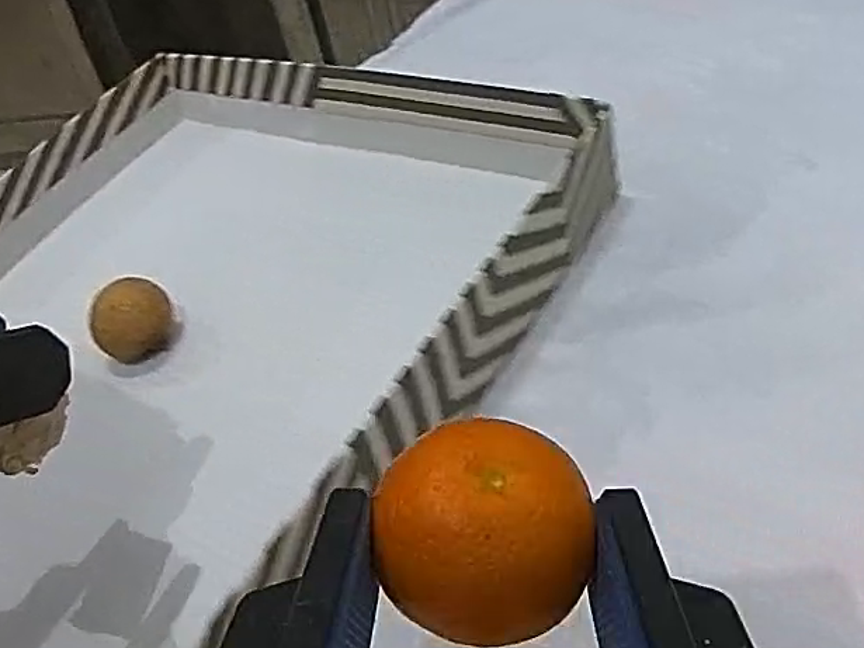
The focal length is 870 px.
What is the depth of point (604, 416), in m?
0.229
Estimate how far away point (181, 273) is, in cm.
30.5
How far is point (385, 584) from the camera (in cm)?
11.3
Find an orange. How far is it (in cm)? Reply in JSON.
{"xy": [478, 515], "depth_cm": 10.7}
